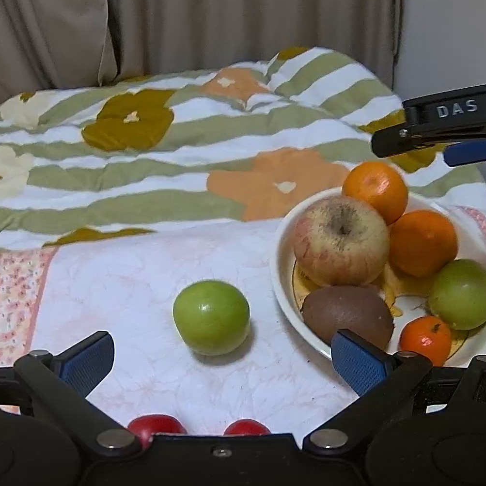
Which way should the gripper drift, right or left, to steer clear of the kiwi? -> Left.
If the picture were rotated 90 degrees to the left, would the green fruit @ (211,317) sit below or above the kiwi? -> Below.
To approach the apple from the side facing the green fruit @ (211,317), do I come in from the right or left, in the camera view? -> Left.
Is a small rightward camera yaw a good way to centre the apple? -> Yes.
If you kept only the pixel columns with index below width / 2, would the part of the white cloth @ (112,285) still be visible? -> Yes.
